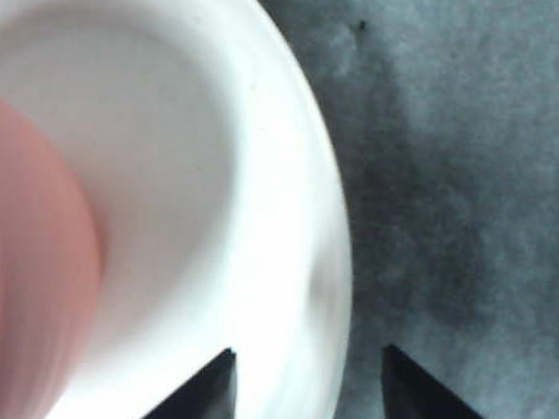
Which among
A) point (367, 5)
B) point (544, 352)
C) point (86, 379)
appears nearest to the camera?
point (544, 352)

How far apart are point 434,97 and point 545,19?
3.0 cm

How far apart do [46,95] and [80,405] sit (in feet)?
0.307

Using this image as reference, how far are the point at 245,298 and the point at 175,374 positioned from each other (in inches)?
1.22

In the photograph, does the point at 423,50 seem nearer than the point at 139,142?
Yes

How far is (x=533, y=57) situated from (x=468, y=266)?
0.166 ft

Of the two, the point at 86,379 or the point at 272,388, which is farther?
the point at 86,379

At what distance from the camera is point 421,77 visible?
140mm

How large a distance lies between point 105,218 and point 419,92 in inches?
3.74

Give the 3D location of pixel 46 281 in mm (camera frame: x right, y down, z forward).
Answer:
(-56, 17, 138)

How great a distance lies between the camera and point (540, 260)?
12.7 cm

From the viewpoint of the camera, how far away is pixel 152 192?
0.531 feet

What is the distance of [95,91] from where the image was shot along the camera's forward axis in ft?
0.559

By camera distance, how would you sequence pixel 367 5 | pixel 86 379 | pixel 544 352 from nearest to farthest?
pixel 544 352
pixel 367 5
pixel 86 379

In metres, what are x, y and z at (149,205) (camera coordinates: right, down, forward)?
(-0.037, -0.001, 0.162)

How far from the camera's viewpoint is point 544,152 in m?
0.128

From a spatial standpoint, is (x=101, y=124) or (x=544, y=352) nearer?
(x=544, y=352)

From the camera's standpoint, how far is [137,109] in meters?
0.165

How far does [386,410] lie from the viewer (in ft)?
0.367

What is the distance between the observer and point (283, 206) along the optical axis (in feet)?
0.469

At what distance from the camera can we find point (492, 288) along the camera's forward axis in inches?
5.15

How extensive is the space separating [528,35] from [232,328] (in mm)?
103

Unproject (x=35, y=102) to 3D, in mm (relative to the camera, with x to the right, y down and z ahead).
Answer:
(-74, -32, 177)
